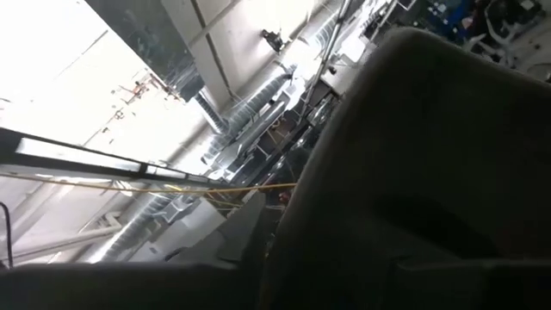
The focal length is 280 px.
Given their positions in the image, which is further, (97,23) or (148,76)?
(148,76)

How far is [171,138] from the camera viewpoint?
3935 millimetres

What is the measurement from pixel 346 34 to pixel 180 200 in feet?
14.947

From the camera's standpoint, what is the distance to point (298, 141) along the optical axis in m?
5.840

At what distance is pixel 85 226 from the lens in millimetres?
4068

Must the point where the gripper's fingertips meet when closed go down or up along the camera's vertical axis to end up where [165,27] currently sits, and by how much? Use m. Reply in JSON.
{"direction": "up", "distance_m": 0.937}

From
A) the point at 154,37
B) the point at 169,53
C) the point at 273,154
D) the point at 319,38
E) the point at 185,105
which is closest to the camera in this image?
the point at 154,37

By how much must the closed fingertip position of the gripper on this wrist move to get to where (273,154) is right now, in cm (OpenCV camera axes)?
(-0.6, -6.4, 568.1)

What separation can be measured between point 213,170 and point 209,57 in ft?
8.371

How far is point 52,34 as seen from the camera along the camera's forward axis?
182.1 centimetres

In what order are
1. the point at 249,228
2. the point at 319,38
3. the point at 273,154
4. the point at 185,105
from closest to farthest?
the point at 249,228 → the point at 185,105 → the point at 319,38 → the point at 273,154

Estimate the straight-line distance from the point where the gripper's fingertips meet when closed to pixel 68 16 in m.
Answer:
2.390

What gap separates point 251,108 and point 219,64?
54.29 inches

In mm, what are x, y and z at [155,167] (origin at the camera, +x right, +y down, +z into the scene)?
(-1060, 96, 2502)

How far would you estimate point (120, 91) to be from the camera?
2.641 metres

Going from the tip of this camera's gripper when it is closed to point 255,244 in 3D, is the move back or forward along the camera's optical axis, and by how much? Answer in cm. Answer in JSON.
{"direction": "back", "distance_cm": 3.8}

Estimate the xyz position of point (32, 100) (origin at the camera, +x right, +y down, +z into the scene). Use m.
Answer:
(-1.761, -0.413, 2.016)

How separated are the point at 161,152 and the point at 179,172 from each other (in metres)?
0.959

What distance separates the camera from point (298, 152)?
19.004 ft

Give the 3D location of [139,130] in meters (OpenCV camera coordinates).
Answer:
(-1.534, -0.303, 3.197)

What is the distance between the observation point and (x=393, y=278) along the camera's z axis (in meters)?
0.062

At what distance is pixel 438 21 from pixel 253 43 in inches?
135.94

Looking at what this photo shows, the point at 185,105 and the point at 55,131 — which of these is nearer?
the point at 55,131

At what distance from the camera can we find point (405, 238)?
0.229ft

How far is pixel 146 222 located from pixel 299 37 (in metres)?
4.289

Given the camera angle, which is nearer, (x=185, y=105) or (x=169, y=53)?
(x=169, y=53)

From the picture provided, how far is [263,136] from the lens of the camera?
5835 mm
